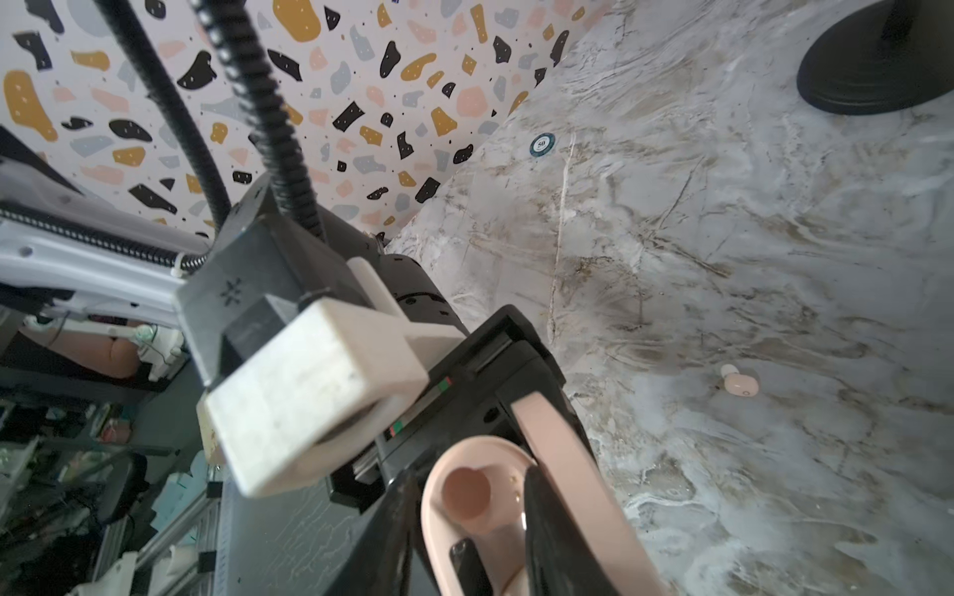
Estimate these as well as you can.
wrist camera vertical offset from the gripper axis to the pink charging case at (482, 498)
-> 0.3 centimetres down
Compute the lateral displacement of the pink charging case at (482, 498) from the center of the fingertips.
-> 0.5 centimetres to the right
